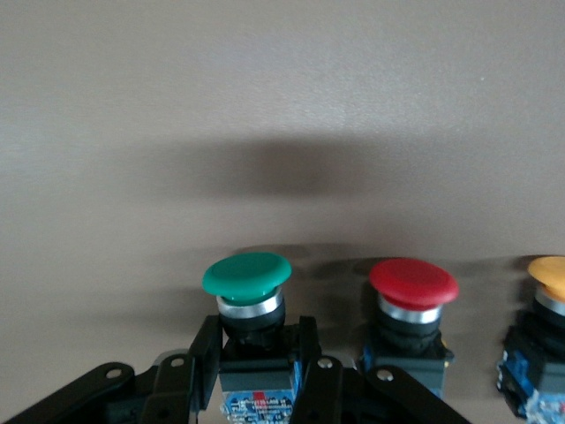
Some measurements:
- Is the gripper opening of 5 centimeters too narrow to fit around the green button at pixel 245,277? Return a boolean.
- false
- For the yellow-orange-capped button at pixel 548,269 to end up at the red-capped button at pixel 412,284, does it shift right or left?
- left
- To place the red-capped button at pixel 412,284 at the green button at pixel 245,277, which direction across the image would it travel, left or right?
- left
